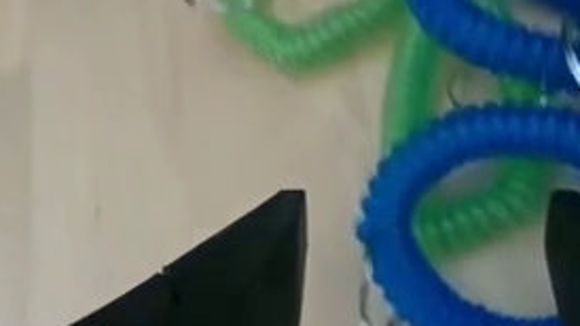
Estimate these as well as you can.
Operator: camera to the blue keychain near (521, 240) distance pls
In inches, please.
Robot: about 5.1 inches
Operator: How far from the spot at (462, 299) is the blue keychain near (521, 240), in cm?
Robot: about 1.9 centimetres
